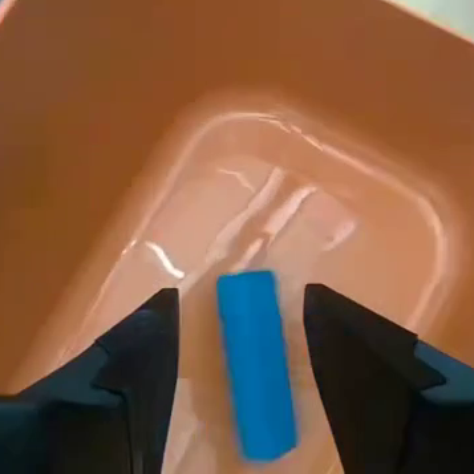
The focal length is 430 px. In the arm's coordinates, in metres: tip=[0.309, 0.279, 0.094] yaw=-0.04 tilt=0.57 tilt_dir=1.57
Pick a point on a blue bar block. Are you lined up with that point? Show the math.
Blue bar block: pixel (250, 312)
Where the gripper would land: (229, 320)
Offset right in the image: about 0.008 m
Offset up in the image: about 0.003 m
Image right, in the arm's axes = (cos(yaw), sin(yaw)) = (cos(-0.04), sin(-0.04)) = (0.999, -0.040)
Image up, in the arm's axes = (-sin(yaw), cos(yaw)) = (0.040, 0.999)
Move = offset right * image right + offset up * image up = 0.008 * (0.999, -0.040) + 0.003 * (0.040, 0.999) = (0.008, 0.003) m
Goal = tip + move = (0.309, 0.279) + (0.008, 0.003) = (0.317, 0.282) m
Length of the move = sqrt(0.008^2 + 0.003^2) = 0.009 m
Lined up (within 0.02 m)? 0.009 < 0.02, so yes
